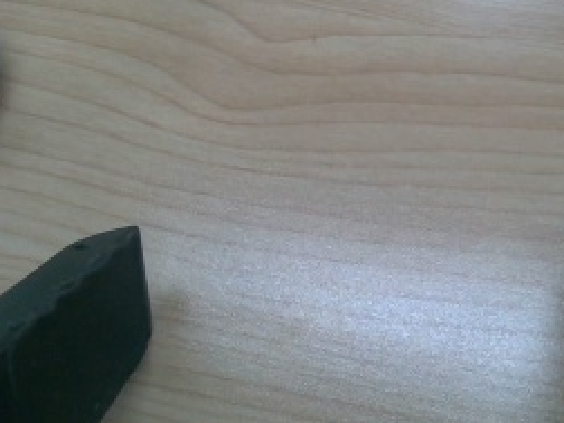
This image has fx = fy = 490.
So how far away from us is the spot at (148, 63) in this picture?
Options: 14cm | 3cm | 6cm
14cm
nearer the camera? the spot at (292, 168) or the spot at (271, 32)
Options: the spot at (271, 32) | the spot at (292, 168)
the spot at (292, 168)
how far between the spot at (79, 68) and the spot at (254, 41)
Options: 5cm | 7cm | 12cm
5cm
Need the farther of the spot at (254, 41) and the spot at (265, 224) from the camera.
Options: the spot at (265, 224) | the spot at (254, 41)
the spot at (254, 41)
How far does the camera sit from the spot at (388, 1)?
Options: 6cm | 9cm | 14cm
14cm
